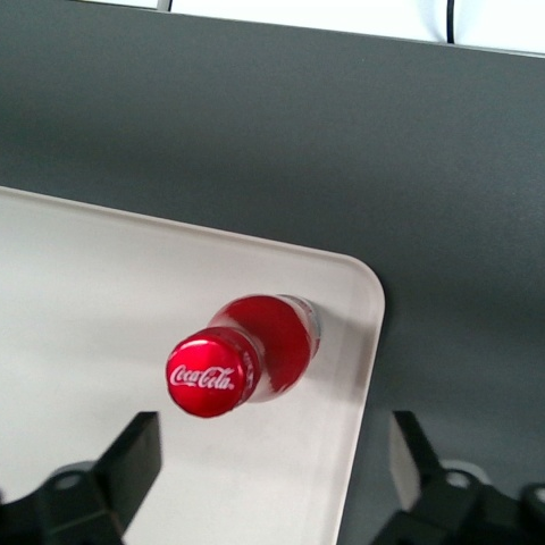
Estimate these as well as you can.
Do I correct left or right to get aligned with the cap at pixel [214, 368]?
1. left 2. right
1
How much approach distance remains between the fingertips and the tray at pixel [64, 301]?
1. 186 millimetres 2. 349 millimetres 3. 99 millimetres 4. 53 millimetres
1
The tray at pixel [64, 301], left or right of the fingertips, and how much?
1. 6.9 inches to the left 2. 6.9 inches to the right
1
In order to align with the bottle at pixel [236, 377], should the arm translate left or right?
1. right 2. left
2
